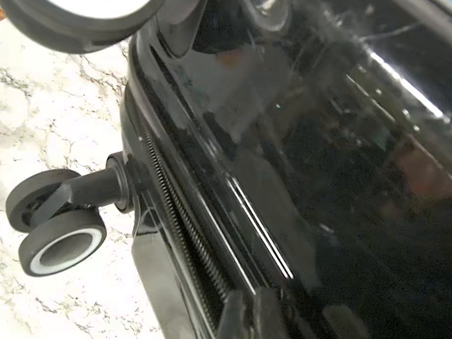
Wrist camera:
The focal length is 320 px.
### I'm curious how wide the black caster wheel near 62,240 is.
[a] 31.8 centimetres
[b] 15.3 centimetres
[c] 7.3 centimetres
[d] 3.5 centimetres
d

